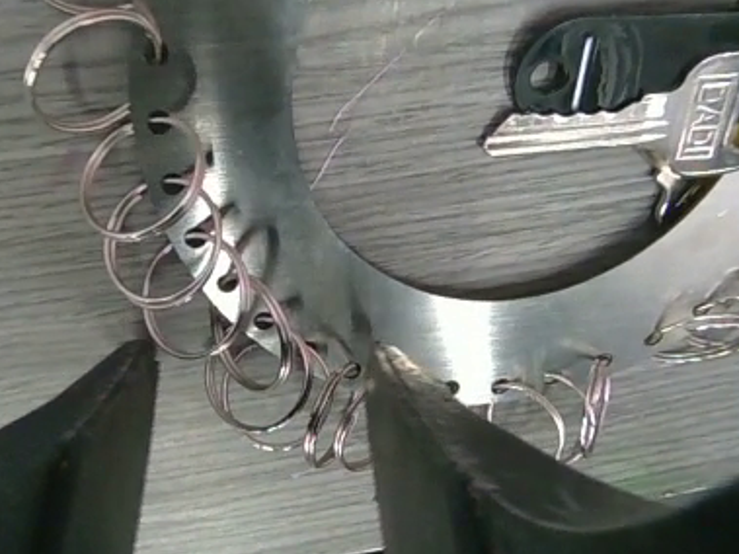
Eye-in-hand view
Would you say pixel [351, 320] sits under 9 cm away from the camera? No.
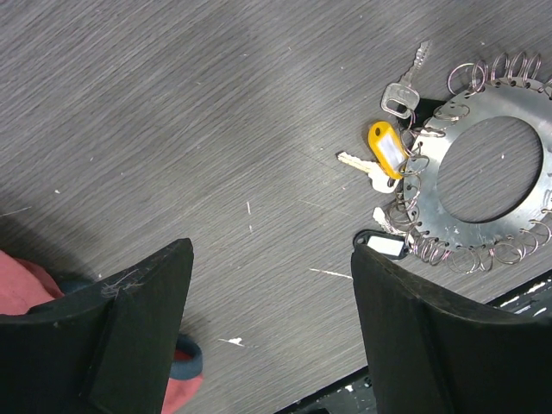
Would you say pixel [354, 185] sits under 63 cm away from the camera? Yes.
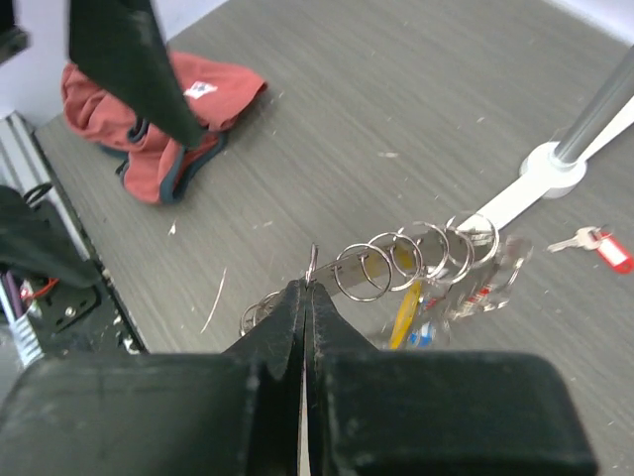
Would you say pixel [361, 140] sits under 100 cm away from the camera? Yes.
